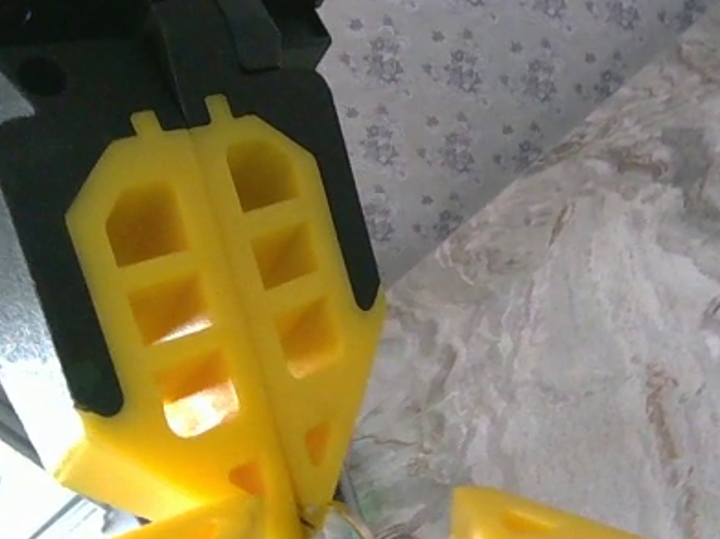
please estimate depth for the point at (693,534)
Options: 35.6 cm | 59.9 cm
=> 35.6 cm
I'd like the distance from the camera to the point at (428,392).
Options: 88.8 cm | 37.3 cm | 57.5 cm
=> 57.5 cm
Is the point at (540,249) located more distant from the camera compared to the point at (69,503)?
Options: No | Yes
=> No
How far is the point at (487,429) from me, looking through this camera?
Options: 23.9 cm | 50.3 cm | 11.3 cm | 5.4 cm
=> 50.3 cm
